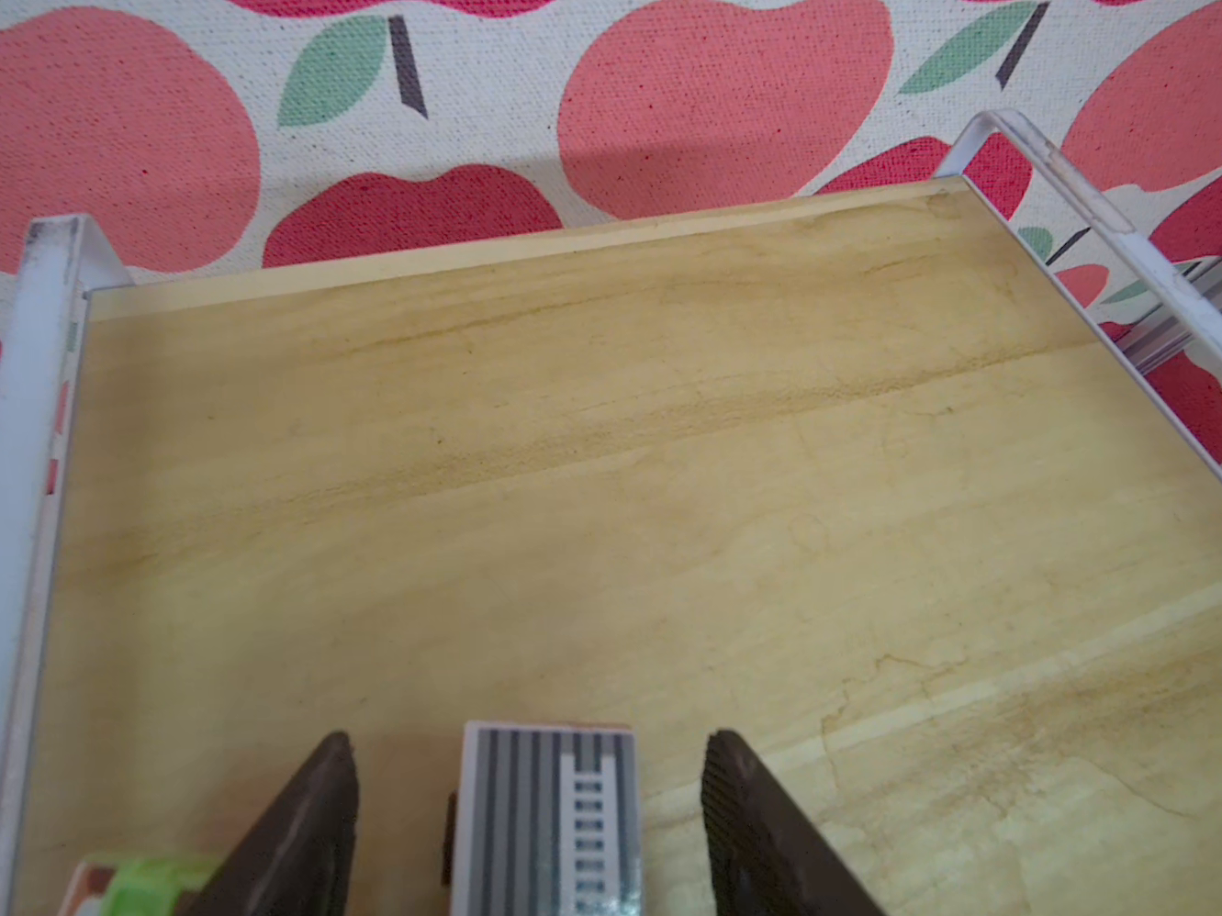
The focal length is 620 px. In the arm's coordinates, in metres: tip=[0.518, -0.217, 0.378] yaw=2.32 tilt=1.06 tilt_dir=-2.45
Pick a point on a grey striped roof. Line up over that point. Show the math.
Grey striped roof: at (554, 832)
Where the gripper would land: (535, 755)
Error right in the picture ≈ 0.002 m
Error up in the picture ≈ -0.010 m
Picture right, in the arm's axes = (cos(yaw), sin(yaw)) = (cos(2.32), sin(2.32)) = (-0.681, 0.732)
Picture up, in the arm's axes = (-sin(yaw), cos(yaw)) = (-0.732, -0.681)
Move = error right · picture right + error up · picture up = 0.002 · (-0.681, 0.732) + (-0.010) · (-0.732, -0.681) = (0.006, 0.008) m
Goal = tip + move = (0.518, -0.217) + (0.006, 0.008) = (0.524, -0.209) m
Distance to move = √(0.006² + 0.008²) = 0.010 m
Lined up to begin with (within 0.02 m)? 0.010 < 0.02, so yes
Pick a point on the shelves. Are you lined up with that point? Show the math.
Shelves: at (621, 440)
Where the gripper would land: (535, 755)
Error right in the picture ≈ 0.025 m
Error up in the picture ≈ 0.070 m
Picture right, in the arm's axes = (cos(yaw), sin(yaw)) = (cos(2.32), sin(2.32)) = (-0.681, 0.732)
Picture up, in the arm's axes = (-sin(yaw), cos(yaw)) = (-0.732, -0.681)
Move = error right · picture right + error up · picture up = 0.025 · (-0.681, 0.732) + 0.070 · (-0.732, -0.681) = (-0.068, -0.029) m
Goal = tip + move = (0.518, -0.217) + (-0.068, -0.029) = (0.450, -0.246) m
Distance to move = √((-0.068)² + (-0.029)²) = 0.074 m
Lined up (within 0.02 m)? 0.074 ≥ 0.02, so no
